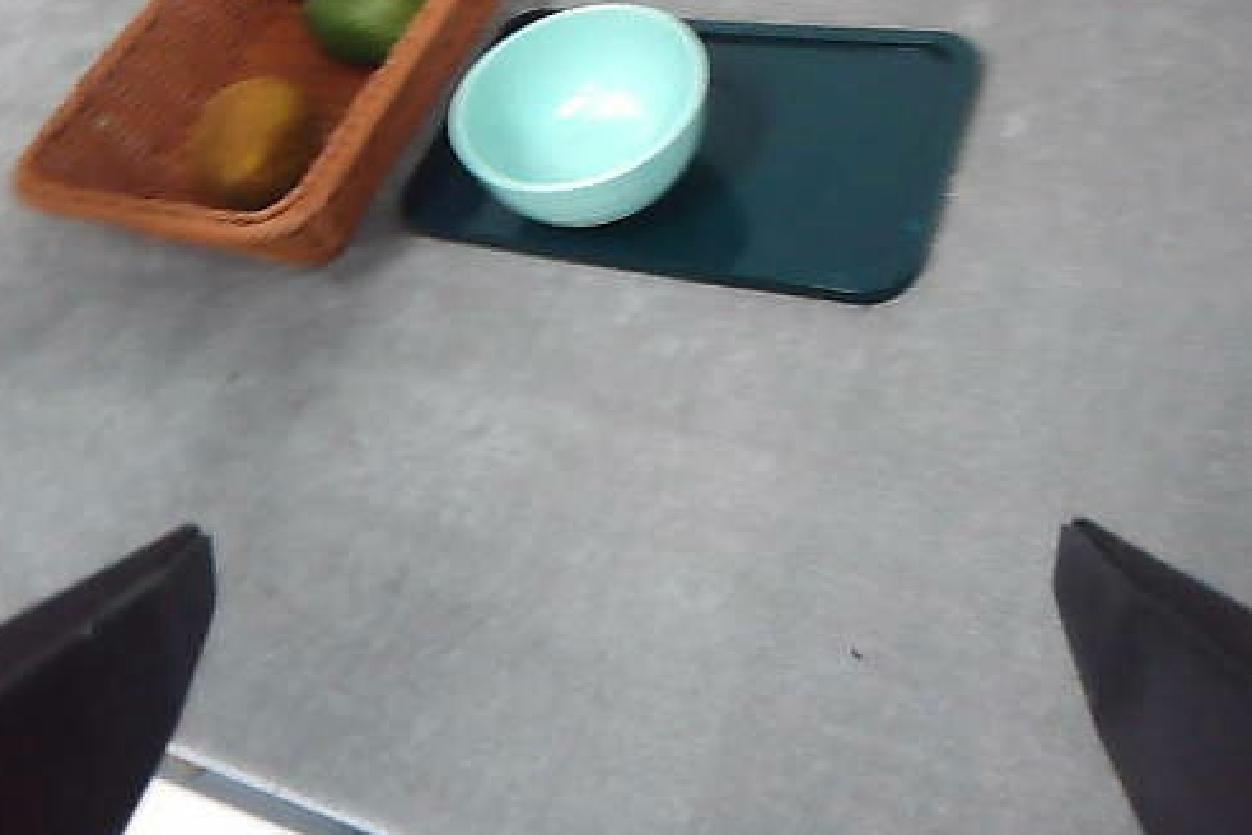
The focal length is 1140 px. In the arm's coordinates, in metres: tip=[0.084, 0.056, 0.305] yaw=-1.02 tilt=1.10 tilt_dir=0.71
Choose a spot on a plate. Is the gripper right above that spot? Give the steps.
Plate: pixel (846, 161)
Where the gripper would land: below the picture
Error right in the picture ~ 0.020 m
Error up in the picture ~ 0.336 m
Picture right, in the arm's axes = (cos(yaw), sin(yaw)) = (cos(-1.02), sin(-1.02)) = (0.523, -0.852)
Picture up, in the arm's axes = (-sin(yaw), cos(yaw)) = (0.852, 0.523)
Move = error right * picture right + error up * picture up = 0.020 * (0.523, -0.852) + 0.336 * (0.852, 0.523) = (0.297, 0.159) m
New position = tip + move = (0.084, 0.056) + (0.297, 0.159) = (0.381, 0.215) m
Distance to move = sqrt(0.297**2 + 0.159**2) = 0.337 m
Lined up (within 0.02 m)? 0.337 >= 0.02, so no
